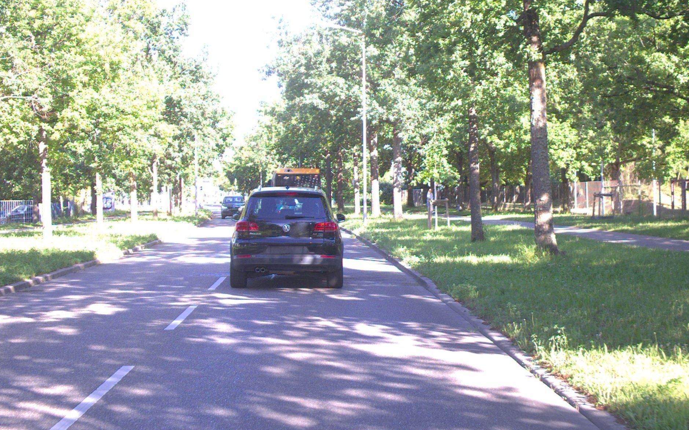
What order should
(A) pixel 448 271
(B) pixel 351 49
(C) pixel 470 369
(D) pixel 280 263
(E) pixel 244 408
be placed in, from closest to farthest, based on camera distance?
1. (E) pixel 244 408
2. (C) pixel 470 369
3. (D) pixel 280 263
4. (A) pixel 448 271
5. (B) pixel 351 49

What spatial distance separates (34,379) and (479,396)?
3.72 metres

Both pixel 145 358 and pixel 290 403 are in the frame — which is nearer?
pixel 290 403

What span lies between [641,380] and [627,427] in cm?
121

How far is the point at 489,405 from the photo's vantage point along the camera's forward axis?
30.0 feet

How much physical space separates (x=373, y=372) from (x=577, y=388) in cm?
195

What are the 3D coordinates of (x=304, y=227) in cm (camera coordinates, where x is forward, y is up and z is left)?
(1928, -20, 62)

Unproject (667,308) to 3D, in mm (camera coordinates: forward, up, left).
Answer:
(14744, -1093, -3796)

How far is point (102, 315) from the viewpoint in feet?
52.7

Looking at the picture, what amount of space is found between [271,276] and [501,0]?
7226 mm

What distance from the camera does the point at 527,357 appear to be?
11.7 meters

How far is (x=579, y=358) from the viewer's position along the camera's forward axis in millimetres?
10831

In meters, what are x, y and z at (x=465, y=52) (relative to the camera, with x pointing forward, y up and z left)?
(27.62, 3.55, -2.67)

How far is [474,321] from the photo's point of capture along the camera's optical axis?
15292 mm

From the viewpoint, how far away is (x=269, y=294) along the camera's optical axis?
62.7 feet

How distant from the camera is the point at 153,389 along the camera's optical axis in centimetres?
986

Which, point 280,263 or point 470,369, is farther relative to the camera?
point 280,263

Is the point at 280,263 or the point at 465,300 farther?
the point at 280,263

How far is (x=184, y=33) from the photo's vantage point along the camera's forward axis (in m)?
64.2

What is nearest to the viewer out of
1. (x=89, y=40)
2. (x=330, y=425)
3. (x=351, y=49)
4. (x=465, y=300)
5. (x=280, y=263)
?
(x=330, y=425)

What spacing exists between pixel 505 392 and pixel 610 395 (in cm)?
110

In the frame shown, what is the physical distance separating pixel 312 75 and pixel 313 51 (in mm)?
1198

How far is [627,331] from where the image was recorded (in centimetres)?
1235
